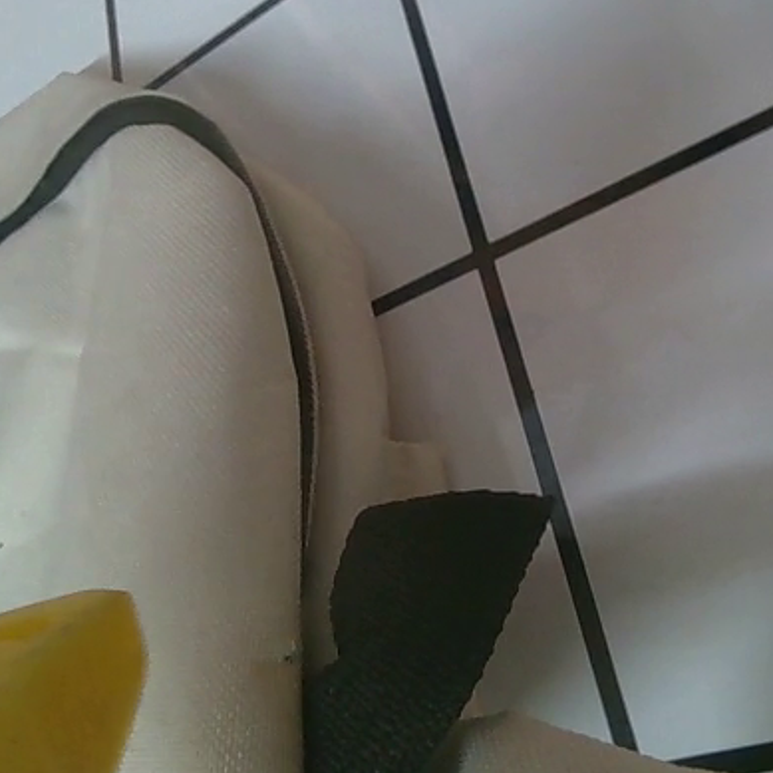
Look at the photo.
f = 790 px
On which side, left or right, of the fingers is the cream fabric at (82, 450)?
Left
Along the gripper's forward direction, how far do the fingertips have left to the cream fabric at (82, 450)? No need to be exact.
Approx. 0.06 m
